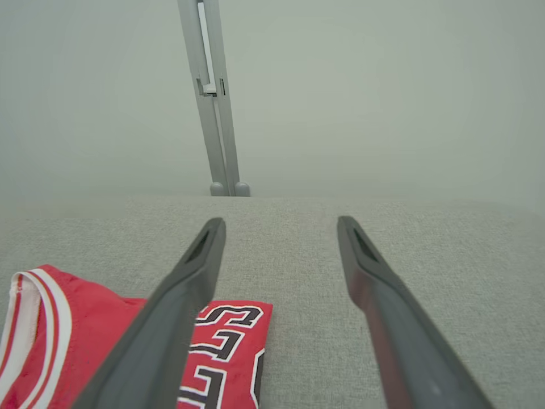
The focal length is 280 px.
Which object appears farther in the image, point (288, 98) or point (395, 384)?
point (288, 98)

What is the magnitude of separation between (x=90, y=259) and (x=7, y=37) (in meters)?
0.673

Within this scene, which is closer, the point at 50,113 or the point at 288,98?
the point at 288,98

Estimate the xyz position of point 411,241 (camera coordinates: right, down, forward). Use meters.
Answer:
(0.170, 0.046, 0.344)

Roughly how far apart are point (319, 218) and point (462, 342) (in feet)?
0.688

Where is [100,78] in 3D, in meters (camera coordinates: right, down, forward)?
(-0.408, -0.299, 0.650)

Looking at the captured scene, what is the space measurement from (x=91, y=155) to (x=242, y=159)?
0.426 m

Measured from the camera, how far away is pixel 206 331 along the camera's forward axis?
0.215 m

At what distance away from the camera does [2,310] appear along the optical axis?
10.74 inches

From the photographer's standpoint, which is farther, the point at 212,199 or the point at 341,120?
the point at 341,120

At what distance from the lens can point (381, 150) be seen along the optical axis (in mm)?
677

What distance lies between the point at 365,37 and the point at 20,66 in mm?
810

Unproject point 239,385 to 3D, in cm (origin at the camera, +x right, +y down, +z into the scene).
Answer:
(-2.2, 12.1, 18.5)

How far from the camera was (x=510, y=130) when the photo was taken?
24.47 inches

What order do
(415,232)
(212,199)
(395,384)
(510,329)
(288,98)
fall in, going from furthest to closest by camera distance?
(288,98) > (212,199) > (415,232) > (510,329) > (395,384)

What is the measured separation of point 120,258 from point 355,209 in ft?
1.056

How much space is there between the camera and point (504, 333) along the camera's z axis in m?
0.240

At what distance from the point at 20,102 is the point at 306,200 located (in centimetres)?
80.2

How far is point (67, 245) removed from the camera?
0.358 meters

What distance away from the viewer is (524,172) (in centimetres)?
66.9

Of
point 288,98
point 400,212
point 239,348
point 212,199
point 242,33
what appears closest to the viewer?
point 239,348

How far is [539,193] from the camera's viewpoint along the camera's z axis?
695mm

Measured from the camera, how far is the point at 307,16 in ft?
1.798
